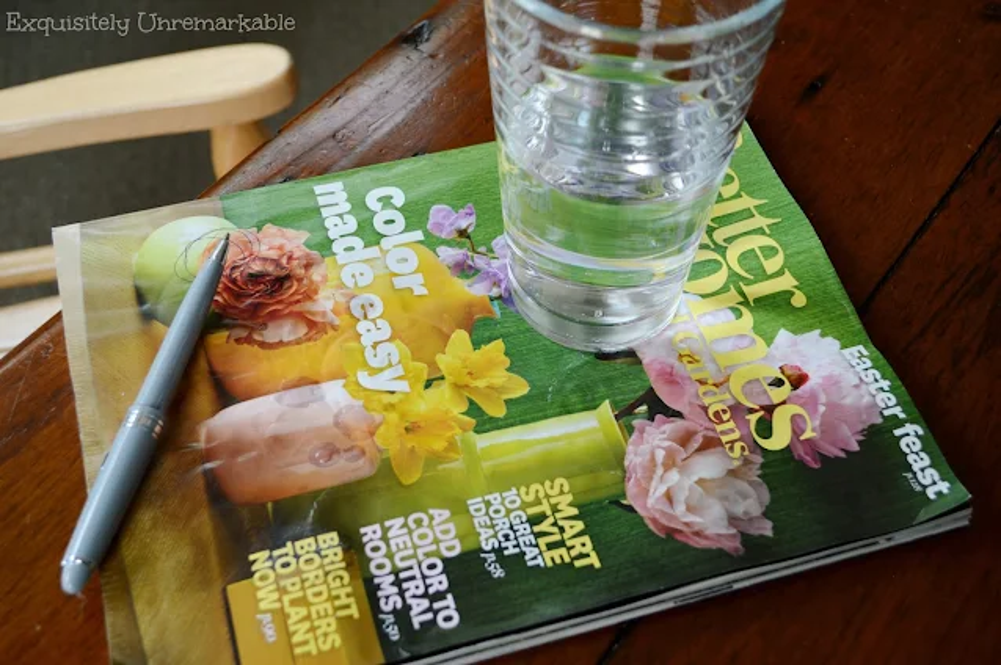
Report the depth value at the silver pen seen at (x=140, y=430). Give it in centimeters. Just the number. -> 50.3
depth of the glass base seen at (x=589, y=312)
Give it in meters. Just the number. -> 0.546
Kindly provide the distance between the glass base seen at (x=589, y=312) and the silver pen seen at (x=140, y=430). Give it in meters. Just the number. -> 0.158
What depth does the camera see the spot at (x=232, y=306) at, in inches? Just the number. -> 21.5
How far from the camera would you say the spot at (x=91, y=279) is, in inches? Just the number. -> 21.7
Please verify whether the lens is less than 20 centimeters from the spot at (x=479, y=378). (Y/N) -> N
